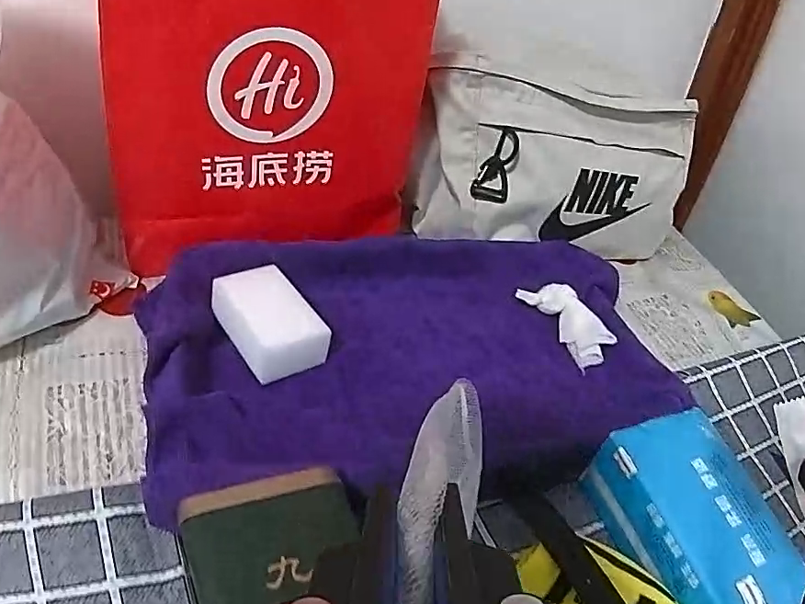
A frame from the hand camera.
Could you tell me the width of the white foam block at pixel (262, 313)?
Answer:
55 millimeters.
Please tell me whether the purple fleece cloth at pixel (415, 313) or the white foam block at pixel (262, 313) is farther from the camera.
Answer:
The purple fleece cloth.
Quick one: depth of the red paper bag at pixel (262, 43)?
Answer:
313 millimeters.
